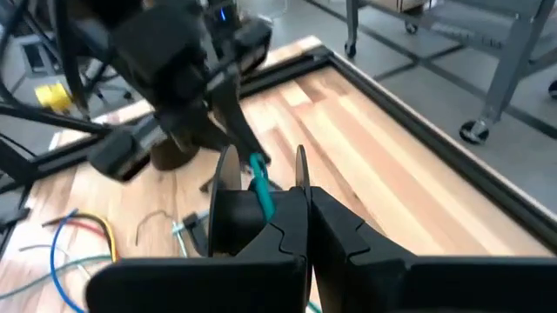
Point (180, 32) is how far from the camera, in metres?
0.185 m, roughly.
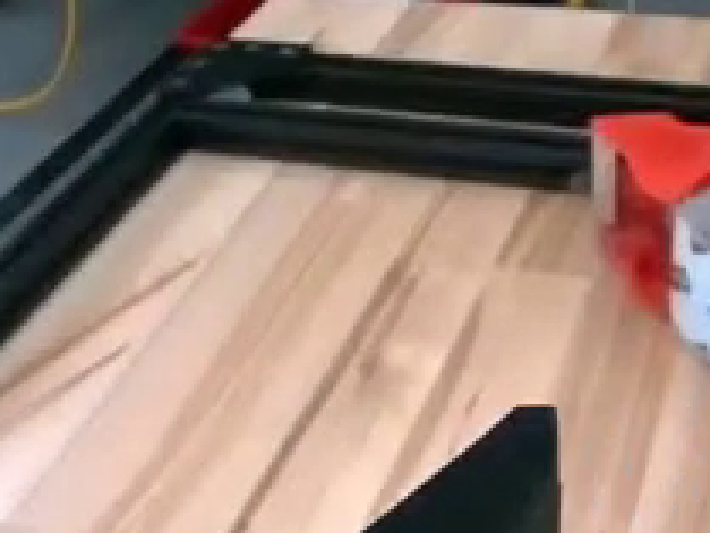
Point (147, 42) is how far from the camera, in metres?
2.610 m, roughly.
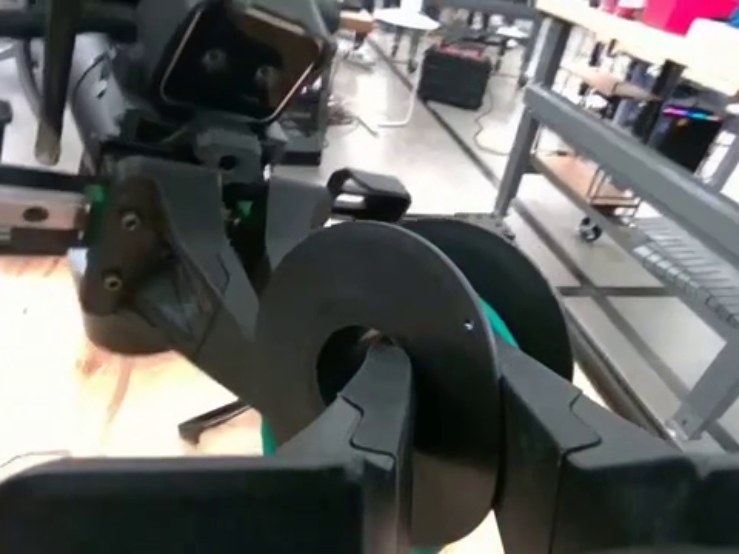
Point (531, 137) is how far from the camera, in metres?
1.981 m, roughly.
